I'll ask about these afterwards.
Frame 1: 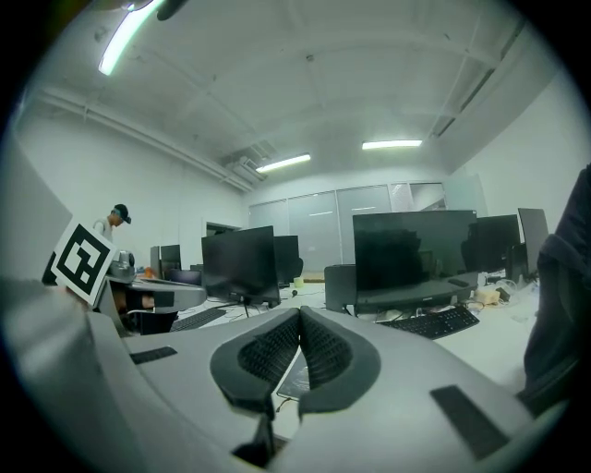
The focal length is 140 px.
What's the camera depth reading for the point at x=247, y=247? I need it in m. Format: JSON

{"answer_m": 0.72}

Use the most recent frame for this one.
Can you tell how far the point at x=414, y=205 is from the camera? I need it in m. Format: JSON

{"answer_m": 2.76}

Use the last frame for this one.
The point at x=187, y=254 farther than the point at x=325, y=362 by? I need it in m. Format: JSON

{"answer_m": 2.30}

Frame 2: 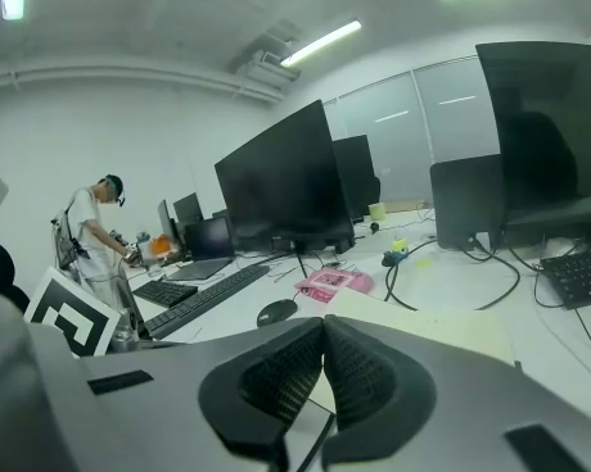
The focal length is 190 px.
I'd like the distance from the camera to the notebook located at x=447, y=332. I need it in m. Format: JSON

{"answer_m": 0.23}

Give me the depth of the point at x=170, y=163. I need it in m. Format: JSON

{"answer_m": 2.37}

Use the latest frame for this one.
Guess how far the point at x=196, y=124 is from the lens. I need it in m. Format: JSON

{"answer_m": 2.57}

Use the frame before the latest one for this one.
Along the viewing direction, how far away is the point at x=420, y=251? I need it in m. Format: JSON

{"answer_m": 0.46}

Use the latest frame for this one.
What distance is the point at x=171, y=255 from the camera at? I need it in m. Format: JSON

{"answer_m": 1.42}

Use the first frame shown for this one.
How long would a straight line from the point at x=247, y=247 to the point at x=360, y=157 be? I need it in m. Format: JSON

{"answer_m": 3.72}

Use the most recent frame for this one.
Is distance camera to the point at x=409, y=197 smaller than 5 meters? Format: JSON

{"answer": true}

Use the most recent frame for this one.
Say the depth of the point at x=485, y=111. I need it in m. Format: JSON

{"answer_m": 1.56}

